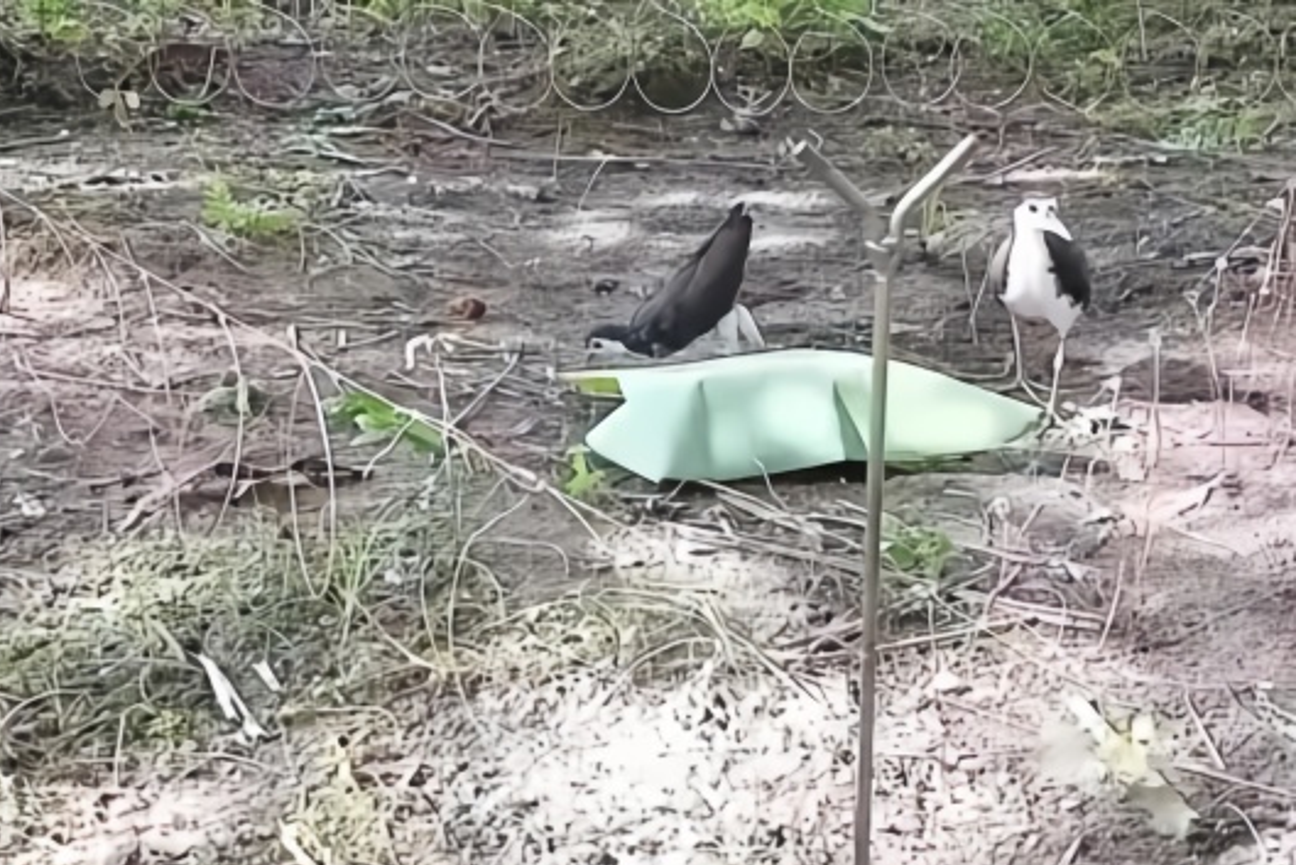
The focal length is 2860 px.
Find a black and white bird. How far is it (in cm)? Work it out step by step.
Location: (1039, 280)
Edge pixels: (1035, 197), (1052, 420)
Apparent span = √((1052 - 1035)² + (420 - 197)²) = 224 px
True span ≈ 25.0 cm
Distance from the camera = focal length × true span / apparent span = 2860 × 25.0 / 224 = 319.2 cm
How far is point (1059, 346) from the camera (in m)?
3.29
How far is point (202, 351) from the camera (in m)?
3.38
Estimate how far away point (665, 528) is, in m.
3.00
